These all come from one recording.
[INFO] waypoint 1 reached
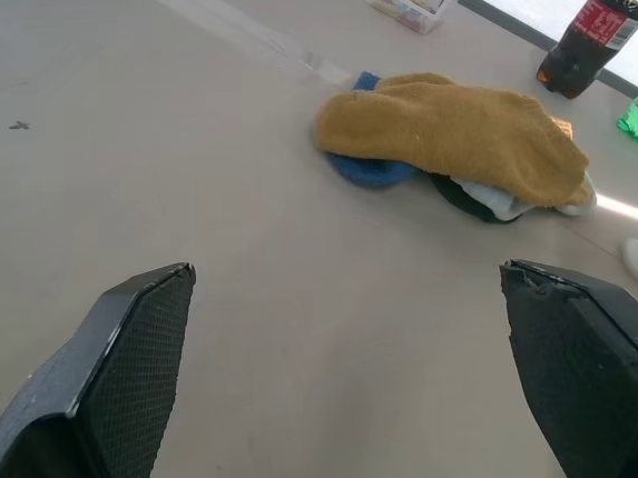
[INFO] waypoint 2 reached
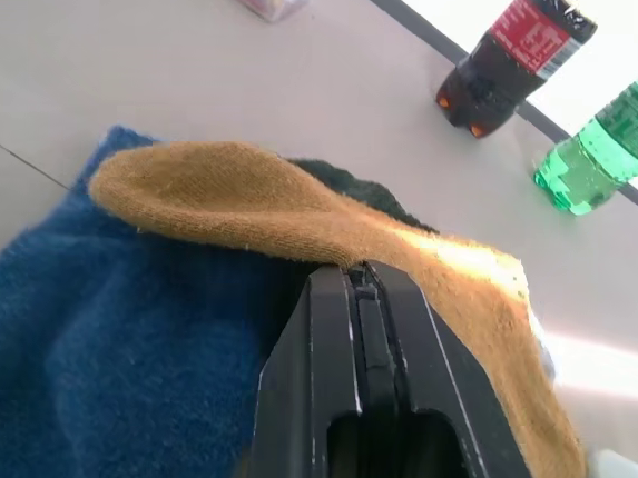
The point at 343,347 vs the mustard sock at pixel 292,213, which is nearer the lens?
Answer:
The point at 343,347
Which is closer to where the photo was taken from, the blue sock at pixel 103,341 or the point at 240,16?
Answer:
The blue sock at pixel 103,341
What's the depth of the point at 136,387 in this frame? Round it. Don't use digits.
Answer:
Nine centimetres
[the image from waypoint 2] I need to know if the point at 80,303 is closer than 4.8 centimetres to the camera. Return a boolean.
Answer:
False
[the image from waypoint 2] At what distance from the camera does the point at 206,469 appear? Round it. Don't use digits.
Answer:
Nine centimetres
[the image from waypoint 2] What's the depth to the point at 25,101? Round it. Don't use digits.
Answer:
Sixteen centimetres
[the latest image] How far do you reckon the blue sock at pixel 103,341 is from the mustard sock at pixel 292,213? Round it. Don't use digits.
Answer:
Five centimetres
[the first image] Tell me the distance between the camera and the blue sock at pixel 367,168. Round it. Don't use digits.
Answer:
Twenty-nine centimetres
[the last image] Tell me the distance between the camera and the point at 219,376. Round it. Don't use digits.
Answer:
Ten centimetres
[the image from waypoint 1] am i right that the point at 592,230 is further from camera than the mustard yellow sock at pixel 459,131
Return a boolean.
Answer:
True
